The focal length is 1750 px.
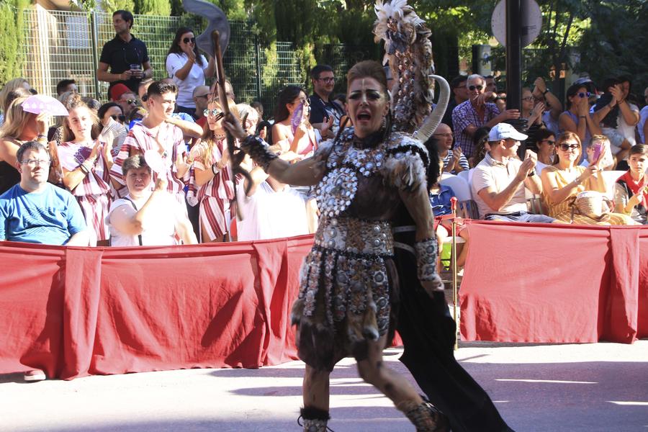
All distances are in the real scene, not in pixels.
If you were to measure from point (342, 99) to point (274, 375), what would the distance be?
10074 millimetres

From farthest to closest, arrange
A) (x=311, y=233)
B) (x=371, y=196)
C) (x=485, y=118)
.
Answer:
(x=485, y=118), (x=311, y=233), (x=371, y=196)

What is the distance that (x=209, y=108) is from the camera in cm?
1628

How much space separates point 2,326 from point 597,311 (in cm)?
472

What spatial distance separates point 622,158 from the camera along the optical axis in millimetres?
23109

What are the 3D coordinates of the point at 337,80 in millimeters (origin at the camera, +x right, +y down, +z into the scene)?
(240, -2444, 31469)

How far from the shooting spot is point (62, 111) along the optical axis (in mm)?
14633

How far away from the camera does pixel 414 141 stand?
27.6ft

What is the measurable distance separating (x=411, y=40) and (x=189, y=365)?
421cm

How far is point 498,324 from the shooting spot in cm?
1340

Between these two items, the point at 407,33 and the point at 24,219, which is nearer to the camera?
the point at 407,33

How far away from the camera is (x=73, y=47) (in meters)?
26.0

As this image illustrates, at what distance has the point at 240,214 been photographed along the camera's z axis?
8.64 m

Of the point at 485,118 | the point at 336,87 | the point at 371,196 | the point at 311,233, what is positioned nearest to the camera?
the point at 371,196

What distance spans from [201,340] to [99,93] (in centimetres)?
1372

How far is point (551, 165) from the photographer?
18344 millimetres

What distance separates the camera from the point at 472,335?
1337cm

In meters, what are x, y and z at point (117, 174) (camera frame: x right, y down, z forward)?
(-1.78, -0.36, 15.02)

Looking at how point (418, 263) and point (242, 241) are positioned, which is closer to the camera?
point (418, 263)

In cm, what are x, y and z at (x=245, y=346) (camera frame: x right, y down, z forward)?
(-57, 95, 1266)

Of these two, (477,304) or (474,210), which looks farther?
(474,210)

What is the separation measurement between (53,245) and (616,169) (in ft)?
41.3

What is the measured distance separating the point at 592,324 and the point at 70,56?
13923mm
